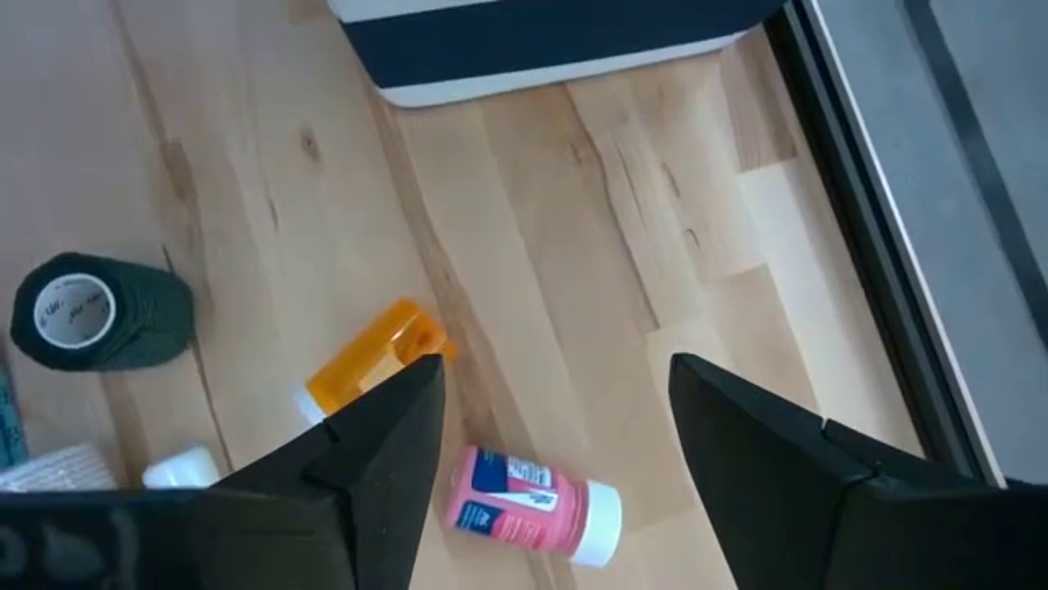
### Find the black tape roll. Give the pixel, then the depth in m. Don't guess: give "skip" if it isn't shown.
(99, 312), 0.225 meters

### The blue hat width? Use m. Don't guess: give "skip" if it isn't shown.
skip

